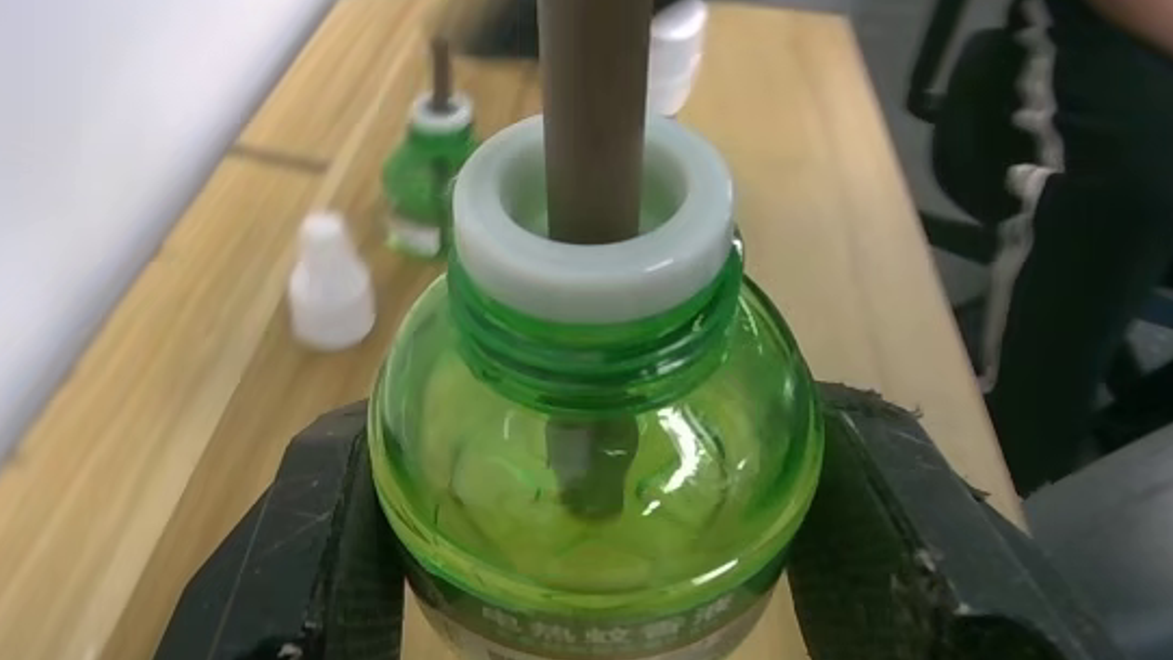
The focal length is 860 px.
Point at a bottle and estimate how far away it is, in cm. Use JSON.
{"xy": [594, 464], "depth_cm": 7.0}
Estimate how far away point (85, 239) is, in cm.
28.9
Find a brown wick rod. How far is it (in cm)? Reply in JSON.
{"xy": [594, 42], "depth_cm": 5.9}
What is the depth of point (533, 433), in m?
0.071
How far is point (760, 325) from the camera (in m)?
0.079
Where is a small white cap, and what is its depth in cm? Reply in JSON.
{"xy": [327, 280], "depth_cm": 26.7}
